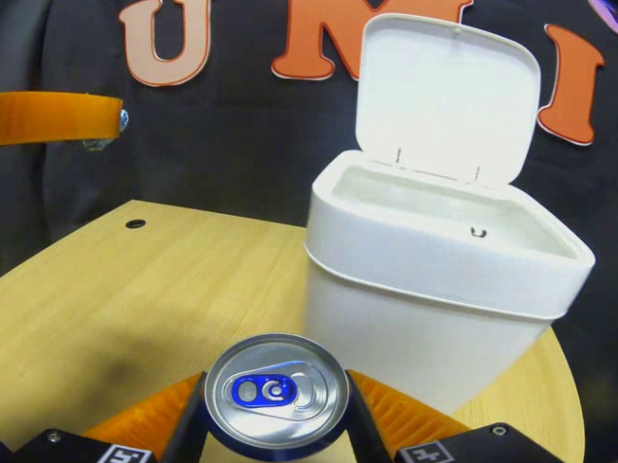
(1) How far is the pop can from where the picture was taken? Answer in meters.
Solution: Its depth is about 0.108 m.
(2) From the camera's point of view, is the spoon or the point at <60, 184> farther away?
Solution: I can't tell, because I don't see any spoon.
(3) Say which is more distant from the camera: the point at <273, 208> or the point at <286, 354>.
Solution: The more distant is the point at <273, 208>.
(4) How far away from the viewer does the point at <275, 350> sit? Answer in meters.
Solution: It's roughly 0.124 m from the lens.
